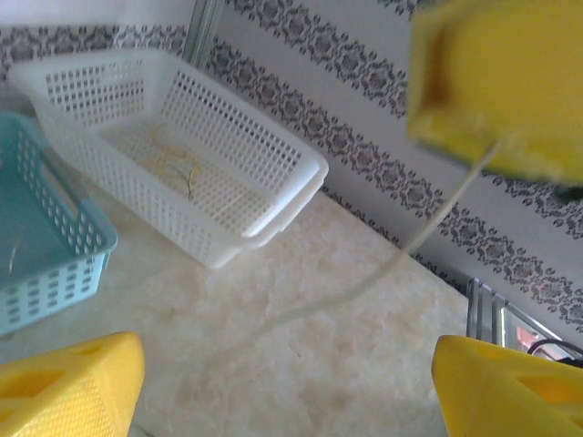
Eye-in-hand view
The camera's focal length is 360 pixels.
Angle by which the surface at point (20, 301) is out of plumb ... 4 degrees
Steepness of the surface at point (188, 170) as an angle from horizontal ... 1 degree
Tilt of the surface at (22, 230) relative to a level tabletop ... 1 degree
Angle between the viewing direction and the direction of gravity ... 53 degrees
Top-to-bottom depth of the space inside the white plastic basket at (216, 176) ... 10.0 centimetres
